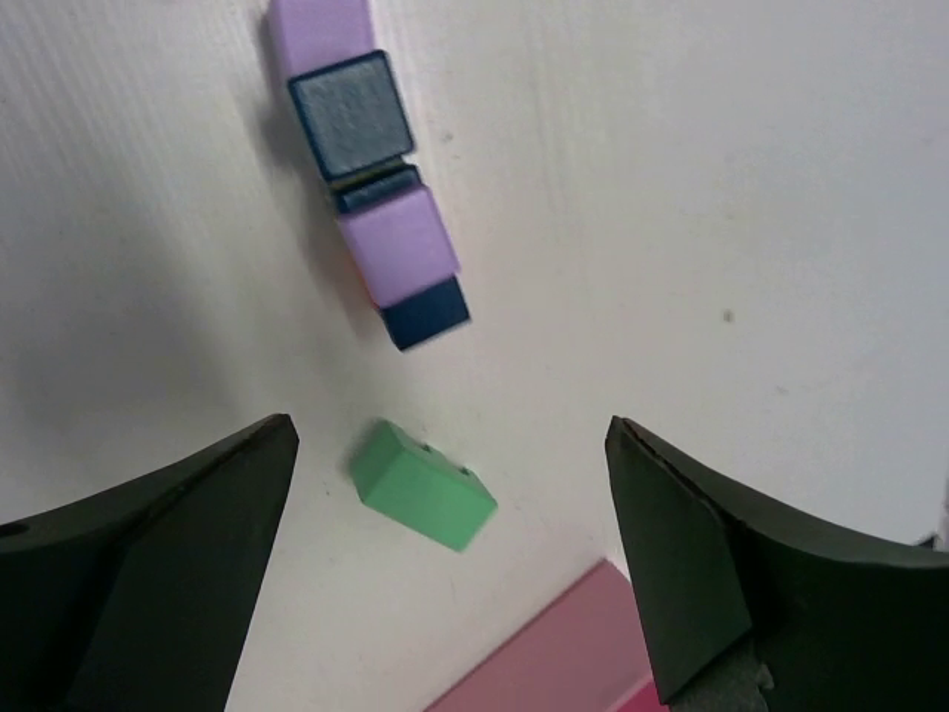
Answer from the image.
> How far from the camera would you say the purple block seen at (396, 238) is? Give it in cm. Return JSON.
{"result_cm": 18.1}
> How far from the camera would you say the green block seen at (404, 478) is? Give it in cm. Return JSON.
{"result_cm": 24.5}
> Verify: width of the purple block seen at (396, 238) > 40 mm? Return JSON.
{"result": false}
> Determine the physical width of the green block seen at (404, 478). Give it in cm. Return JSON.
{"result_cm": 3.4}
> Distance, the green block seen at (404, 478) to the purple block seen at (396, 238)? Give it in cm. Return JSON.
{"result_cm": 10.8}
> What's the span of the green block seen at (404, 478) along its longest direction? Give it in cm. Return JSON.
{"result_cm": 6.5}
